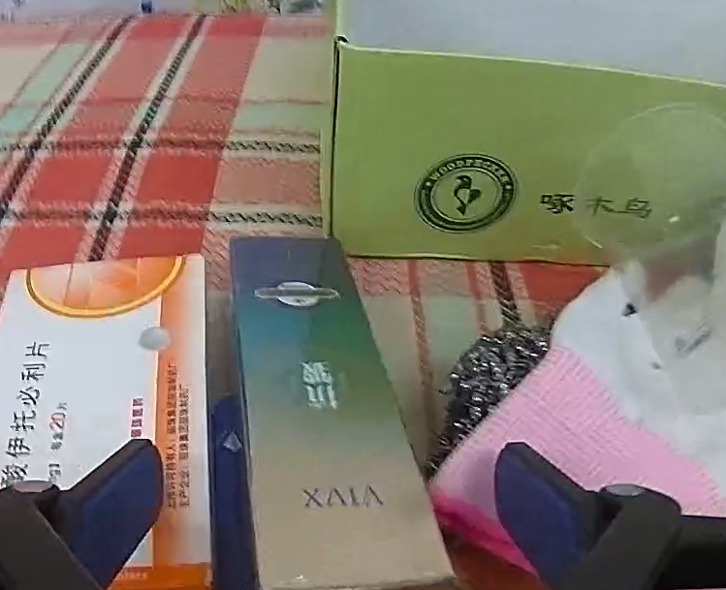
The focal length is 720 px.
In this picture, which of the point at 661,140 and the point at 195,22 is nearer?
the point at 661,140

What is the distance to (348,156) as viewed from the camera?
23.7 cm

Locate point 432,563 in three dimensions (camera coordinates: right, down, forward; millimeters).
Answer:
(14, 54, 137)

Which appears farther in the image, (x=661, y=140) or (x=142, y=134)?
(x=142, y=134)

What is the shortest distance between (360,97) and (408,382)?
0.301 ft

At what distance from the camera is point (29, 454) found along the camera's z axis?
0.161 m

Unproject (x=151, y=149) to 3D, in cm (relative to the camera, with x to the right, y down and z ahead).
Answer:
(-9.6, -6.6, 31.4)

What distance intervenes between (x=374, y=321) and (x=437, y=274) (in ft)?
0.112

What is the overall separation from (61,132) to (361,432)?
241 mm

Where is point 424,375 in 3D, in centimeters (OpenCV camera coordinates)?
(2.0, 2.6, 23.3)

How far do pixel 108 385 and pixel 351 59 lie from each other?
11.8cm

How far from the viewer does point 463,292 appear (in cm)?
26.1

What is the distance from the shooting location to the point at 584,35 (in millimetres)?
362

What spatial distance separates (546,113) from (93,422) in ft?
0.544

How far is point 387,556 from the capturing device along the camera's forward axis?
0.449 feet

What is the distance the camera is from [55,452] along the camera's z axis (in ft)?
0.533

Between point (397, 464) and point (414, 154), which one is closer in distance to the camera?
point (397, 464)

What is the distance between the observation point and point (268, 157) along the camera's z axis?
315 millimetres

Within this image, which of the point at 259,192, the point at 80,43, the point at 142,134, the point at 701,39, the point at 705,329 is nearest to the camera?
the point at 705,329

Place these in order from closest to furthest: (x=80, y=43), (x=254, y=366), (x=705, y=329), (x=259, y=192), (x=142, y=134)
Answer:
(x=254, y=366)
(x=705, y=329)
(x=259, y=192)
(x=142, y=134)
(x=80, y=43)

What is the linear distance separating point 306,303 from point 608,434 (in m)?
0.092

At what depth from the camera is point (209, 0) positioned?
17.76 inches

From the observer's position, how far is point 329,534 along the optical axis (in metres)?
0.140
